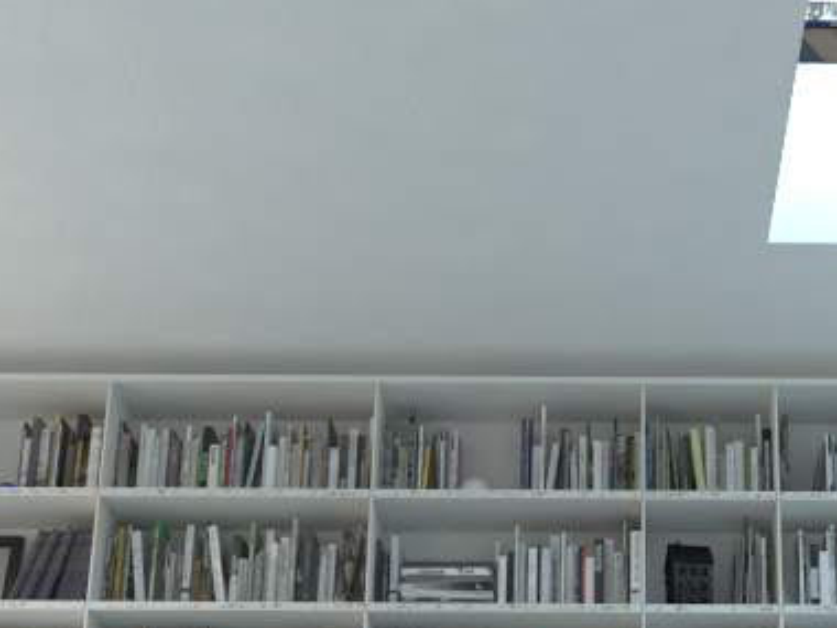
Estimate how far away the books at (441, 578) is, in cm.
614.9
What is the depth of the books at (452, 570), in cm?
616.2
